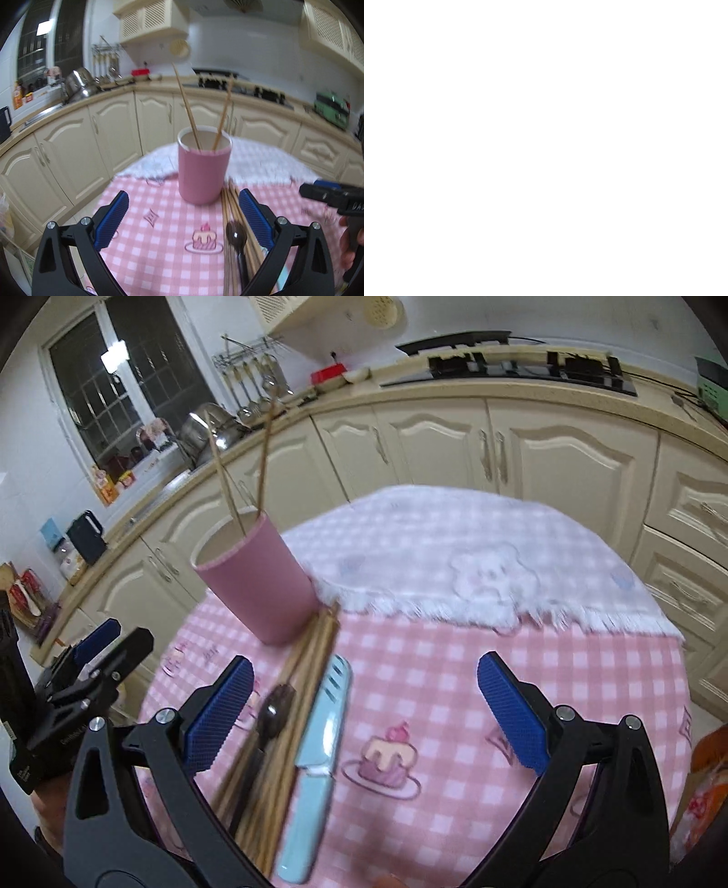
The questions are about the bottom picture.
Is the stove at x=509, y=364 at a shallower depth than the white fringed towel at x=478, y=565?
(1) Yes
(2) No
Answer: (2) No
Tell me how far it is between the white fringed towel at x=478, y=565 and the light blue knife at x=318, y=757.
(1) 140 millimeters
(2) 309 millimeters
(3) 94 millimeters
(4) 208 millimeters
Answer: (4) 208 millimeters
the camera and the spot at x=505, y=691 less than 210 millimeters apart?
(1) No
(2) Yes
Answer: (2) Yes
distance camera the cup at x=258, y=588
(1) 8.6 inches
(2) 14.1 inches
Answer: (1) 8.6 inches
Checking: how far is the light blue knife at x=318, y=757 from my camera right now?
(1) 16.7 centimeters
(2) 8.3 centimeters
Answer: (1) 16.7 centimeters
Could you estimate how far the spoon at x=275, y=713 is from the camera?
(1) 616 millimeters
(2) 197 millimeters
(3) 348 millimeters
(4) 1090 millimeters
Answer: (2) 197 millimeters
